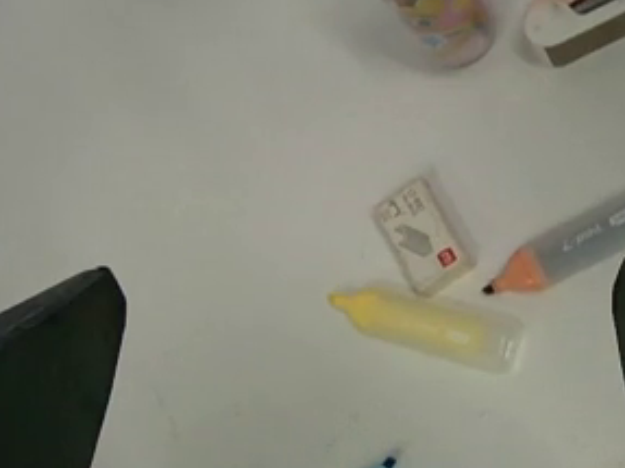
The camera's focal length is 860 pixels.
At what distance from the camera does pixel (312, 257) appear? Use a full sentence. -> Pixel (312, 257) is at a depth of 47.3 cm.
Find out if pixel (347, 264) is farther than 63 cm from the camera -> no
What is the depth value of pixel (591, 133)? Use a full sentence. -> From the lens, pixel (591, 133) is about 41.8 cm away.
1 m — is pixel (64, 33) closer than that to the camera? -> yes
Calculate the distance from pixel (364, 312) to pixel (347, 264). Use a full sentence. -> From pixel (364, 312) to pixel (347, 264) it is 3.3 cm.
